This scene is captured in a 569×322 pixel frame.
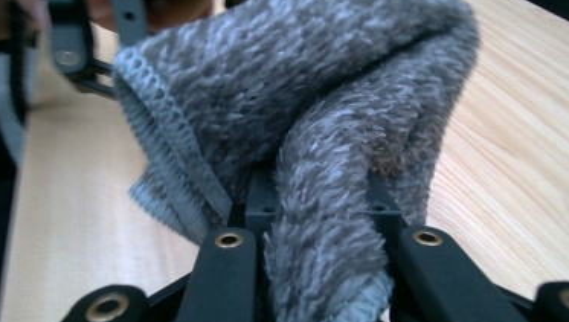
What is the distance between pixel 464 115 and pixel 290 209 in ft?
0.891

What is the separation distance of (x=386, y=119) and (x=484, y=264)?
168 millimetres

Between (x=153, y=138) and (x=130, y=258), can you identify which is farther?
(x=130, y=258)

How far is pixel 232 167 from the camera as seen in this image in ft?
0.293

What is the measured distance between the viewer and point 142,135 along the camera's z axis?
3.28 inches

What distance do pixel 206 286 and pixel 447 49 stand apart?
83mm

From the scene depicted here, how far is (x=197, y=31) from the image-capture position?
78mm

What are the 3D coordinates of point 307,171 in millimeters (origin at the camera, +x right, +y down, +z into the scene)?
(5, 2, 77)

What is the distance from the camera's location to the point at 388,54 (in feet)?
0.289

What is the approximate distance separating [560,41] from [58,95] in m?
0.522

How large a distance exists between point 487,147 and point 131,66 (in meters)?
0.276

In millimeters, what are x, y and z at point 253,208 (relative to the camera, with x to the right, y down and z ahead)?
(-7, 11, 79)

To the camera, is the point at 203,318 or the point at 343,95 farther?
the point at 343,95

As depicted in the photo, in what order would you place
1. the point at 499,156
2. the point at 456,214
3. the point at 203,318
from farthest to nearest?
the point at 499,156 → the point at 456,214 → the point at 203,318

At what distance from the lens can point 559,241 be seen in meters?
0.213

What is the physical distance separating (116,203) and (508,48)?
16.39 inches

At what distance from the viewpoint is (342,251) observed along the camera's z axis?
0.215 ft

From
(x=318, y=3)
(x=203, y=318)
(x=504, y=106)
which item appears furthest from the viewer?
(x=504, y=106)

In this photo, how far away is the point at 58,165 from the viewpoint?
234 mm

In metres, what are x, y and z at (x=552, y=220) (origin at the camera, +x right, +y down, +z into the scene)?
(0.181, 0.040, 0.223)

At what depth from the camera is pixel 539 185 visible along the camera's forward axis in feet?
0.796

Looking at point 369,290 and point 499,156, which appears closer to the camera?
point 369,290

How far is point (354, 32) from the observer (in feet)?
0.259
